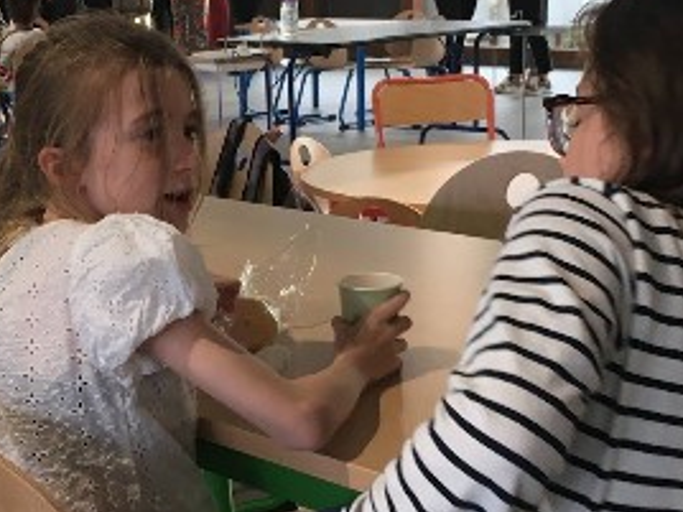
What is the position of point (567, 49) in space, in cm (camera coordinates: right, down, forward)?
(17, -16, 102)

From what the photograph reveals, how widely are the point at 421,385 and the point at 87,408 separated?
351mm

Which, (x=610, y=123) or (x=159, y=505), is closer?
(x=610, y=123)

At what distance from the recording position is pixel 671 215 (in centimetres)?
94

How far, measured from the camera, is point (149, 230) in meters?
1.29

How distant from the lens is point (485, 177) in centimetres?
253

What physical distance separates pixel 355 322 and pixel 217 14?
8.60 m

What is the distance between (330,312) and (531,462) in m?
0.84

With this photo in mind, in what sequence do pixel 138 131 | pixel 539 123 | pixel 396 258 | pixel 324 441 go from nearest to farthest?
1. pixel 324 441
2. pixel 138 131
3. pixel 396 258
4. pixel 539 123

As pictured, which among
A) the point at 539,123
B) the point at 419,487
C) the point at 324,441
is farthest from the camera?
the point at 539,123

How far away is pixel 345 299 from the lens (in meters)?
1.54

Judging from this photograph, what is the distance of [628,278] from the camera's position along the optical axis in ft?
2.93

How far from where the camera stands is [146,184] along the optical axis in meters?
1.53

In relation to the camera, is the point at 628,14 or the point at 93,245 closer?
the point at 628,14

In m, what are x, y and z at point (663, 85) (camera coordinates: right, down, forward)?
(0.22, -0.12, 0.94)

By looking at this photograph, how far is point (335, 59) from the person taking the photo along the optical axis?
848 centimetres

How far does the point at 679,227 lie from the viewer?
0.93m

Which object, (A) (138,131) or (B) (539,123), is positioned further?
(B) (539,123)

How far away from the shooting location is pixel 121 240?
50.2 inches

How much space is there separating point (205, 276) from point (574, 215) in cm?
50

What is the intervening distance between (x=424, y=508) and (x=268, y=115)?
297 inches

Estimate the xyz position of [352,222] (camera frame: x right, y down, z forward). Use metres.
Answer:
(0.02, -0.05, 2.19)

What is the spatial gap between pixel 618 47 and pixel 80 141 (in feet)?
2.43
